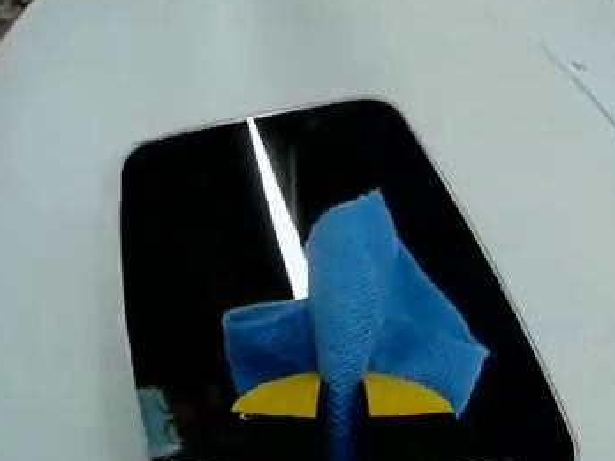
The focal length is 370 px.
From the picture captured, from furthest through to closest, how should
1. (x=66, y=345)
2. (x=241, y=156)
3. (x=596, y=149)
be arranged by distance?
1. (x=596, y=149)
2. (x=241, y=156)
3. (x=66, y=345)

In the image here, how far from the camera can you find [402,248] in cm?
14.3

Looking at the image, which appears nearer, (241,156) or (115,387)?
(115,387)

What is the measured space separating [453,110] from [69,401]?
26.2 cm

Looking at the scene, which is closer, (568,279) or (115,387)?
(115,387)

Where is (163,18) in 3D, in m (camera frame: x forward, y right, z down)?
(0.280, -0.133, -0.189)

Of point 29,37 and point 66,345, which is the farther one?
point 29,37

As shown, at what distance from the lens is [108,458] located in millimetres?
113

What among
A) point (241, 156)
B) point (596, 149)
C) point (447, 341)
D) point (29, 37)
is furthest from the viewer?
point (29, 37)

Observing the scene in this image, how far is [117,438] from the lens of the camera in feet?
0.386

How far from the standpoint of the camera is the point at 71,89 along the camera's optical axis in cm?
22.9

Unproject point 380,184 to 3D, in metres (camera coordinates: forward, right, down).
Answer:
(0.176, 0.035, -0.022)

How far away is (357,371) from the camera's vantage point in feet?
0.336

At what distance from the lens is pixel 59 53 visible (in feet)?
0.852

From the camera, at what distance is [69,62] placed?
0.818 feet

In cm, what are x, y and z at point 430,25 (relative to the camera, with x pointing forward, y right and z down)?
(27.5, 10.5, -17.7)

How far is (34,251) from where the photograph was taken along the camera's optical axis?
0.159 meters

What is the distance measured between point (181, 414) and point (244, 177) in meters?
0.111

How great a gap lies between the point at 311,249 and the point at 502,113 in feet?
0.572

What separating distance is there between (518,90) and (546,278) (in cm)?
15.4

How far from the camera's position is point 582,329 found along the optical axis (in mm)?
140

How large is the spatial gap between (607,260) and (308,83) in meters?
0.211

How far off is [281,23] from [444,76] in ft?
0.445
